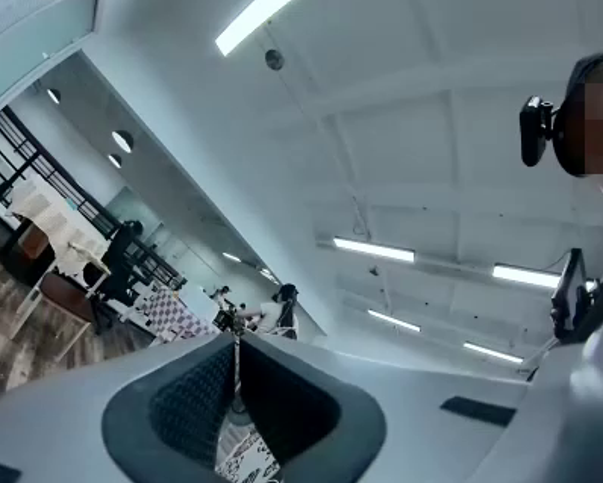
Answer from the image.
Q1. If I'm looking through this camera, how far away is the chair at (x=59, y=294)? Answer not visible if you can't see it.
A1. Approx. 0.90 meters.

Q2. Could you estimate how far the spot at (x=126, y=70) is from the camera?
A2. Approx. 1.99 meters.

Q3. Estimate the distance between the camera and the spot at (x=403, y=108).
A3. Approx. 2.59 meters.

